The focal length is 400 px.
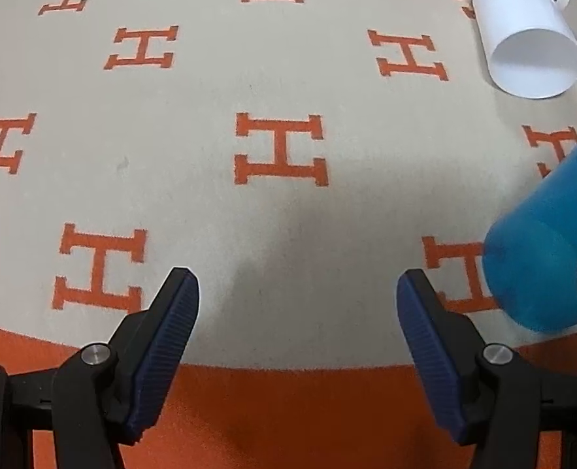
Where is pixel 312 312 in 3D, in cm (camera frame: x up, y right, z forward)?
(-3.4, 1.0, 17.3)

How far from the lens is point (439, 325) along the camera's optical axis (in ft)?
0.31

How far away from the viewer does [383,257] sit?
0.18 m

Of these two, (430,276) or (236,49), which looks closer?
(430,276)

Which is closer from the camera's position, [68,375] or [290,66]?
[68,375]

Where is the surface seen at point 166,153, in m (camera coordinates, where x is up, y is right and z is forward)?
(0.041, -0.064, 0.202)

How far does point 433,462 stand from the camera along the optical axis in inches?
5.77

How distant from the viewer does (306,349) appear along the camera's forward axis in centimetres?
16.7

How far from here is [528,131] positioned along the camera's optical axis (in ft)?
0.71

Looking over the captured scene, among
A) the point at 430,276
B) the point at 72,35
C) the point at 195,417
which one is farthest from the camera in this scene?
the point at 72,35

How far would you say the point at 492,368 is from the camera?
0.08 meters

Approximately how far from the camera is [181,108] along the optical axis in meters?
0.21

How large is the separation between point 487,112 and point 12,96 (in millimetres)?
315

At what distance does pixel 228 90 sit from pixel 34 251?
5.55 inches

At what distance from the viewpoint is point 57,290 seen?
17.0 centimetres

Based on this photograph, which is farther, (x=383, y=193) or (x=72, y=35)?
(x=72, y=35)

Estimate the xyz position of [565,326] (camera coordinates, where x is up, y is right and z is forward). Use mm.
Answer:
(-49, 129, 154)

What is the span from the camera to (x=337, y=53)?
9.20 inches

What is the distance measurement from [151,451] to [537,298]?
0.17 m

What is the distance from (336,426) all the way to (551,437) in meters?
0.11

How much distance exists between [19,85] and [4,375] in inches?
9.16

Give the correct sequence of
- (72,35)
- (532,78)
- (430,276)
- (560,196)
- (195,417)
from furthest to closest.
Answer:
1. (72,35)
2. (532,78)
3. (430,276)
4. (195,417)
5. (560,196)

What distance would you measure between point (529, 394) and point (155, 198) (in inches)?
6.94
